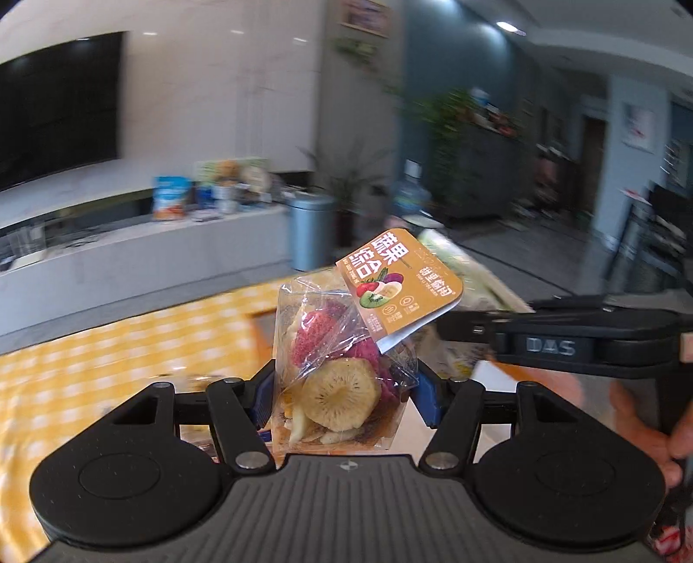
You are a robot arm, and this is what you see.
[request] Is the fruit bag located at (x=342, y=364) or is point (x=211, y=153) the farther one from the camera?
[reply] Point (x=211, y=153).
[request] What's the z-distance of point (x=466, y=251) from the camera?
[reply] 7.4 feet.
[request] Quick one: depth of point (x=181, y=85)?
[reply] 4.2 feet.
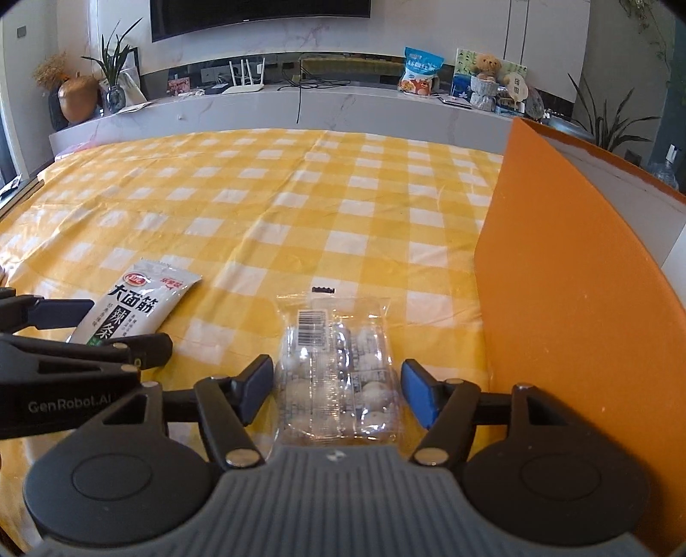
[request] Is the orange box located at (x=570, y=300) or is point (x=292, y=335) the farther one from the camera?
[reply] Point (x=292, y=335).
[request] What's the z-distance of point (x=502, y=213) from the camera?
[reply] 0.6 feet.
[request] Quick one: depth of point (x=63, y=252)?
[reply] 0.8 feet.
